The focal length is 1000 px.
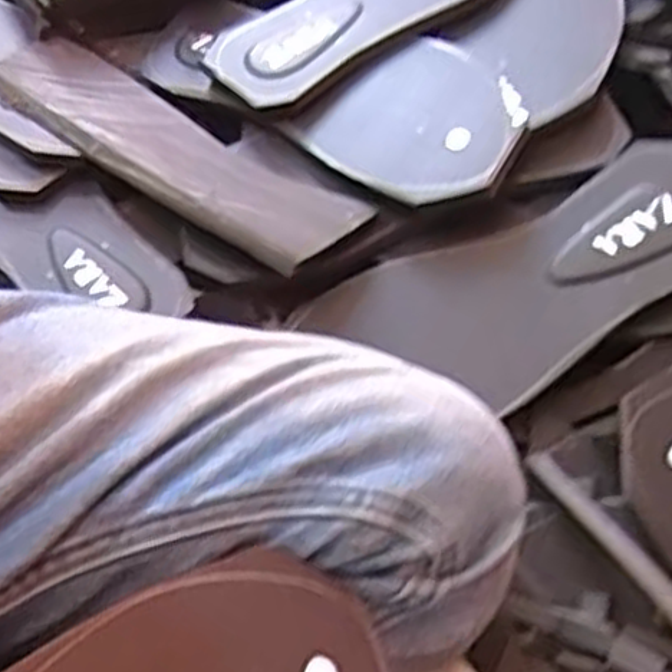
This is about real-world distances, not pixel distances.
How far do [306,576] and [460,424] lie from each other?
0.081 meters

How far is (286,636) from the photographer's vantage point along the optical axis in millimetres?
343

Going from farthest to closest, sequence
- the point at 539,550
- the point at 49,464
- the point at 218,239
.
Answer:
1. the point at 218,239
2. the point at 539,550
3. the point at 49,464

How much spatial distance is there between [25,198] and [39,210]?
1.1cm

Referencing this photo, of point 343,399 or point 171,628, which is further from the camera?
point 343,399

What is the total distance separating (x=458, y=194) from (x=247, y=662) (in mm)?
274

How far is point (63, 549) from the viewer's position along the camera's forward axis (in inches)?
14.01

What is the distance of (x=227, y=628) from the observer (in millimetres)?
334

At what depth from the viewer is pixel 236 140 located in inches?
22.80

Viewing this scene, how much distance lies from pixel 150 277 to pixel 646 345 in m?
0.261

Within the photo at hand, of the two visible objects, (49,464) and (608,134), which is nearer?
(49,464)

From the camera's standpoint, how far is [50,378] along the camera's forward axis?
0.383 metres

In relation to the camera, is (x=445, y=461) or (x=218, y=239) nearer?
(x=445, y=461)

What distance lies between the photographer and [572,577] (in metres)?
0.478

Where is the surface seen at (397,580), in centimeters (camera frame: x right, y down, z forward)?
(2.0, 8.5, 36.8)

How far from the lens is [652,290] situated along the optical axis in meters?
0.498

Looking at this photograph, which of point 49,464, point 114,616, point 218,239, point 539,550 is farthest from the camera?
point 218,239

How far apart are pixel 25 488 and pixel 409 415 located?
144mm

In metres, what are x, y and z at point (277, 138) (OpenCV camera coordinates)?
(-0.034, -0.116, 0.572)

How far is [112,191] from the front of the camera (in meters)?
0.575

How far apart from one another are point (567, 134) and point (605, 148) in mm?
21

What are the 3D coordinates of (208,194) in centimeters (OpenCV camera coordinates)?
(-7.1, -7.9, 54.6)

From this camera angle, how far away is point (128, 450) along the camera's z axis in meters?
0.367
